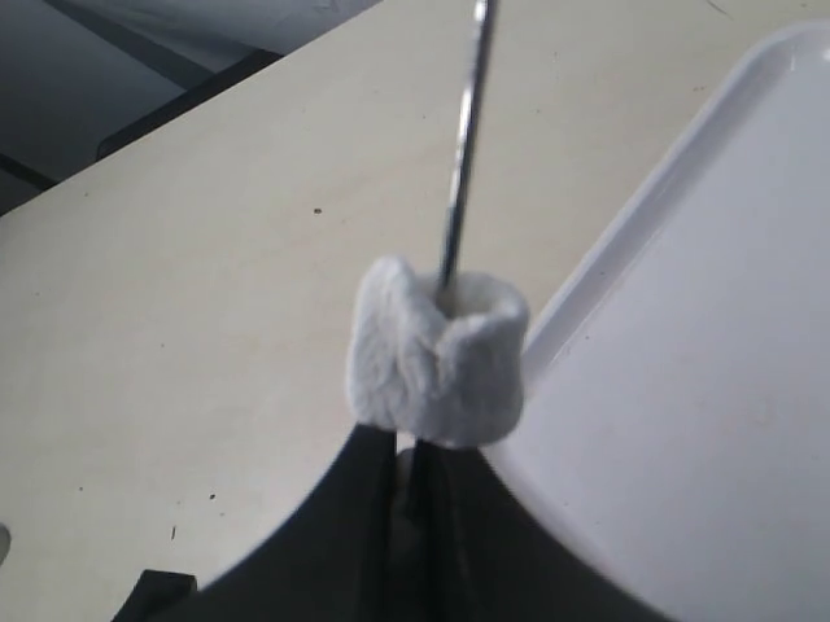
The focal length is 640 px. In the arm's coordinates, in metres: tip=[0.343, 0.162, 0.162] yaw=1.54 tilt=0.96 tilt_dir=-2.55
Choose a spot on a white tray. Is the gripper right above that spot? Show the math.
White tray: at (669, 443)
Spot straight below the gripper: (696, 498)
Gap right in the image ≈ -0.008 m
Gap up in the image ≈ 0.021 m
Image right, in the arm's axes = (cos(yaw), sin(yaw)) = (cos(1.54), sin(1.54)) = (0.031, 1.000)
Image up, in the arm's axes = (-sin(yaw), cos(yaw)) = (-1.000, 0.031)
Move = gap right × image right + gap up × image up = -0.008 × (0.031, 1.000) + 0.021 × (-1.000, 0.031) = (-0.021, -0.007) m
Goal = tip + move = (0.343, 0.162) + (-0.021, -0.007) = (0.322, 0.155) m
Distance to move = √((-0.021)² + (-0.007)²) = 0.022 m
Lined up (within 0.02 m)? 0.022 ≥ 0.02, so no
